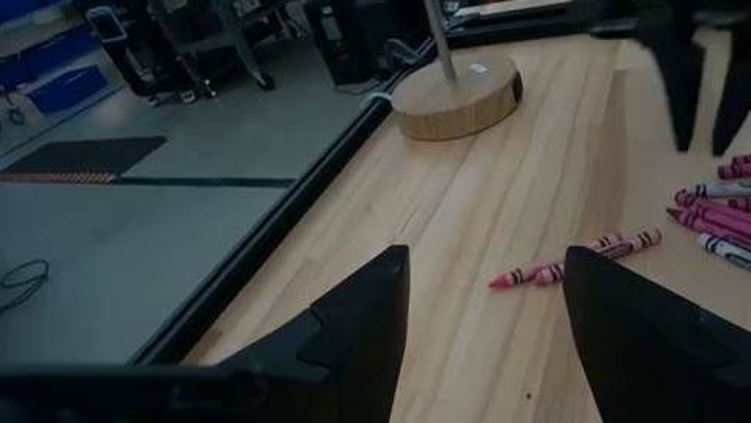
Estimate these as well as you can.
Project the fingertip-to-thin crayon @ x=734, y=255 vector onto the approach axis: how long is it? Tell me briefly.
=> That'd be 0.158 m.
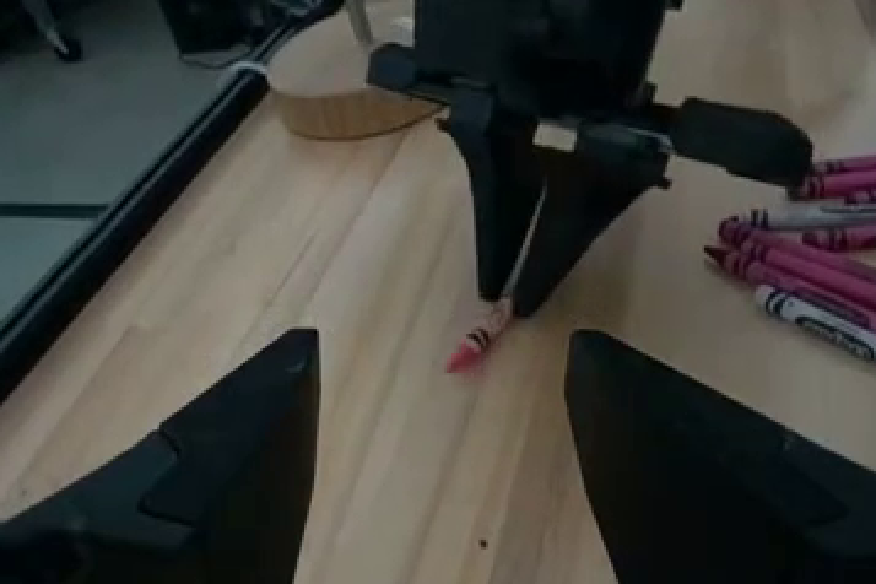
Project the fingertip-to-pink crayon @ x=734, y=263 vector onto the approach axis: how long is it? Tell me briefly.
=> That'd be 0.201 m.
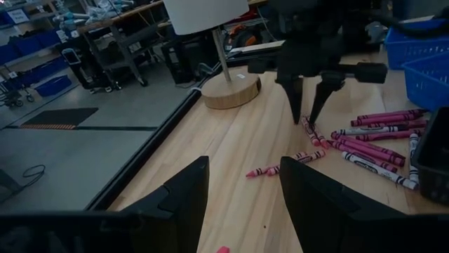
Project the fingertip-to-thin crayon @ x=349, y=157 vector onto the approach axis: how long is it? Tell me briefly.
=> That'd be 0.168 m.
